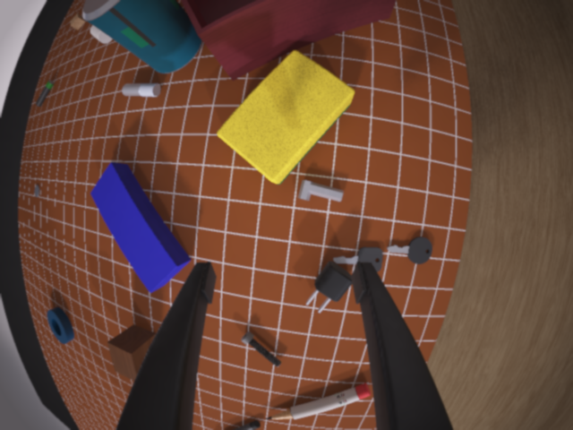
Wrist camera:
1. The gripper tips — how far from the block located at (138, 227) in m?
Distance from the claw tips to the block located at (138, 227) is estimated at 0.154 m.
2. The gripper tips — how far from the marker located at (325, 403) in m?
Distance from the claw tips to the marker located at (325, 403) is estimated at 0.191 m.
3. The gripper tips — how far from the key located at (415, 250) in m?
Distance from the claw tips to the key located at (415, 250) is estimated at 0.133 m.
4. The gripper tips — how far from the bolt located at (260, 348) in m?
Distance from the claw tips to the bolt located at (260, 348) is estimated at 0.133 m.
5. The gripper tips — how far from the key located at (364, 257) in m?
Distance from the claw tips to the key located at (364, 257) is estimated at 0.100 m.
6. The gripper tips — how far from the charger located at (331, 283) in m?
Distance from the claw tips to the charger located at (331, 283) is estimated at 0.072 m.
